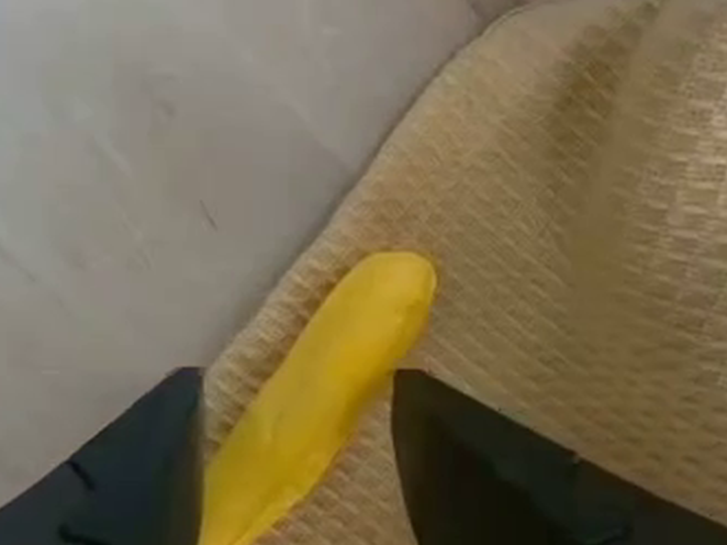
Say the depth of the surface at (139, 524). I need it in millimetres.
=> about 61 mm
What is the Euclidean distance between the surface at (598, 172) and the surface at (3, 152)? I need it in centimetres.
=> about 8.8 cm
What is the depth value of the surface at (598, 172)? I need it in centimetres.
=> about 10.5 cm
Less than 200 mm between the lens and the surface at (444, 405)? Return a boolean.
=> true
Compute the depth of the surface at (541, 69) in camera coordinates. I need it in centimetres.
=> about 11.3 cm
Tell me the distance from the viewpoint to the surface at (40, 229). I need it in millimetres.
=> about 105 mm
